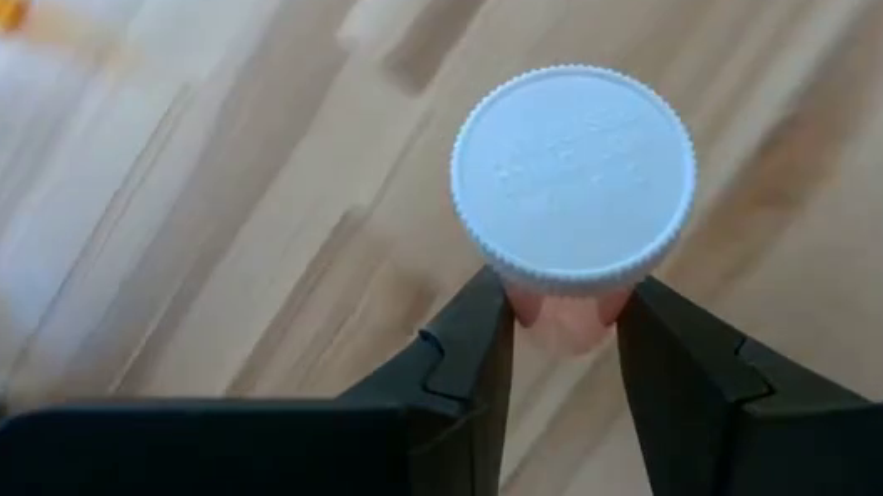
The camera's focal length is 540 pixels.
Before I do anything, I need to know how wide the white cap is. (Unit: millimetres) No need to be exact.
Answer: 27 millimetres.
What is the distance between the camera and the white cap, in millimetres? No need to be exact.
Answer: 61 millimetres.
